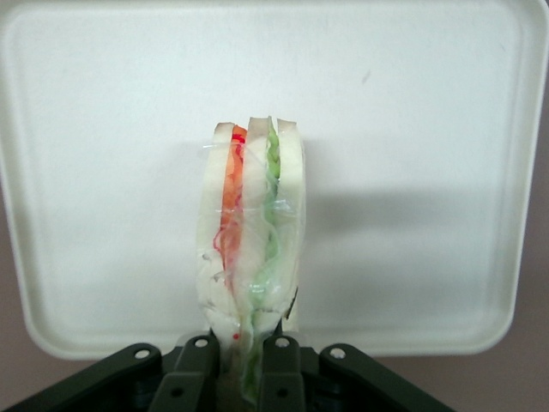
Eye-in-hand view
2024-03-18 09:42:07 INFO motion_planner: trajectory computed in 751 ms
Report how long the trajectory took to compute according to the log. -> The trajectory took 751 ms to compute.
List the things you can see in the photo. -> There is a wrapped sandwich, a white tray and a black gripper.
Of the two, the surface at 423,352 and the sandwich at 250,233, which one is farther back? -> the surface at 423,352
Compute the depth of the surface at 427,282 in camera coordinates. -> 0.265 m
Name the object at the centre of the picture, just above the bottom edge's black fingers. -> It is a sandwich in clear plastic wrap.
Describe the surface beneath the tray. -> The tray rests on a plain, brownish-grey surface.
